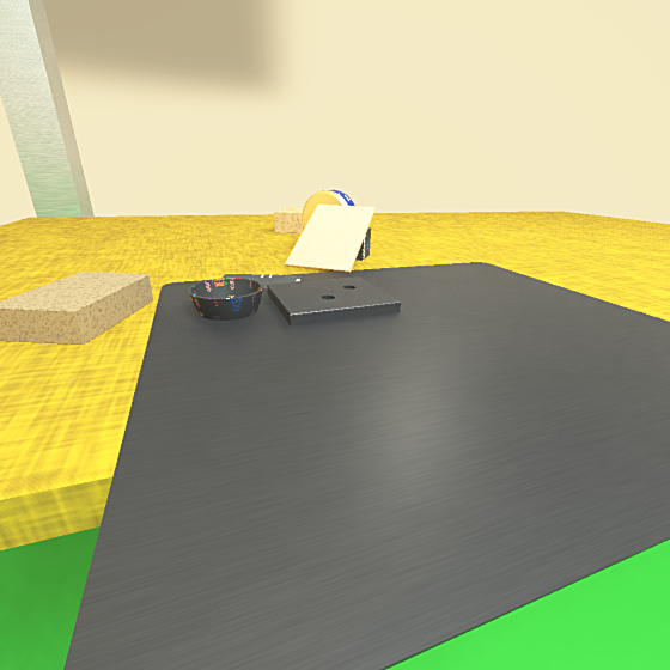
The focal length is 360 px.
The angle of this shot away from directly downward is 66 degrees.
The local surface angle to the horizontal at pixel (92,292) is 0 degrees.
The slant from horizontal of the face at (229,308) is 73 degrees.
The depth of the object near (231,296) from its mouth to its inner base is 0.6 inches.
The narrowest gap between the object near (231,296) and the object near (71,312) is 1.7 inches.
